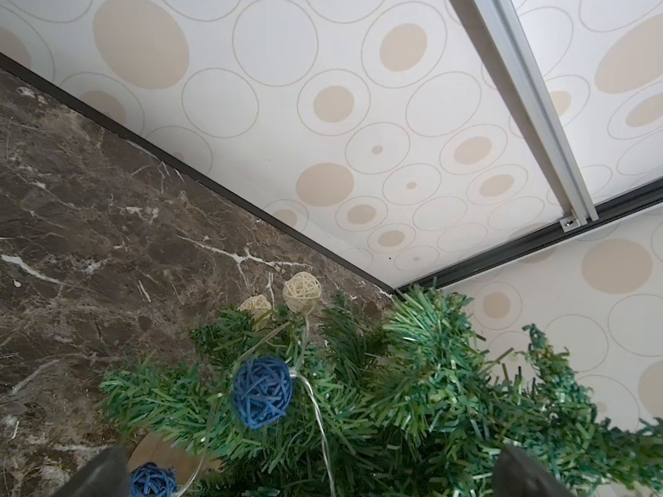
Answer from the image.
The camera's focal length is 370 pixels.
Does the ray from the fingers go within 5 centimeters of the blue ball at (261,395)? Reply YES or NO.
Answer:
YES
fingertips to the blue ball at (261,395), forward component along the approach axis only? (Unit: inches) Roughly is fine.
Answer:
2
